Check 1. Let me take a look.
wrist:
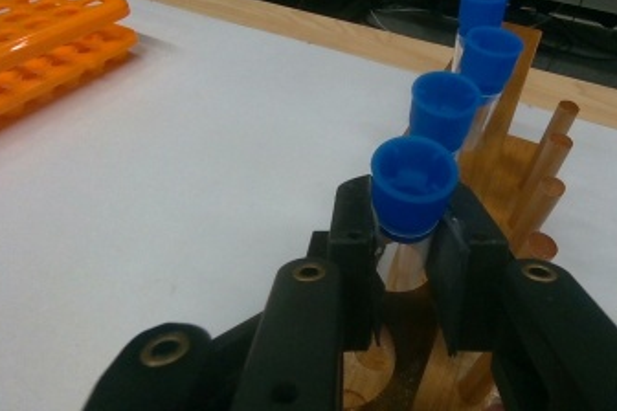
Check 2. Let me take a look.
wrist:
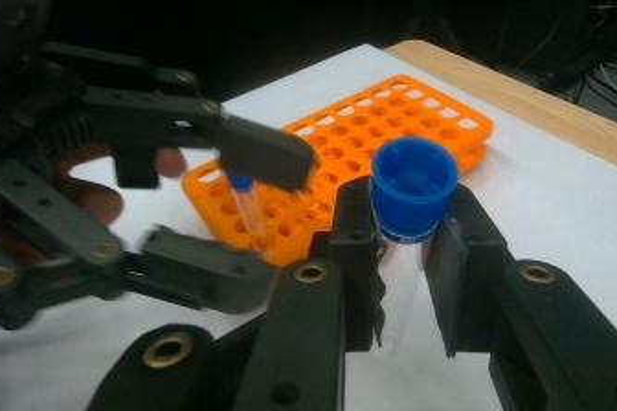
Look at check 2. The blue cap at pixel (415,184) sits 3.3 inches from the camera.
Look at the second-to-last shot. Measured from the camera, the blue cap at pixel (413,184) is 3.1 inches away.
